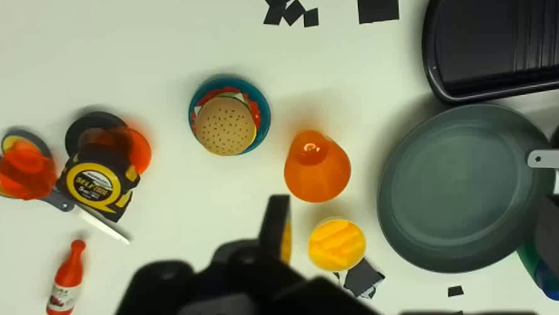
the spot at pixel (208, 186) camera depth = 61.5 cm
the spot at pixel (449, 183) camera depth = 62.8 cm
the spot at pixel (267, 54) camera depth = 55.4 cm
the spot at pixel (525, 9) camera depth = 53.4 cm
the spot at pixel (225, 83) camera depth = 55.8 cm
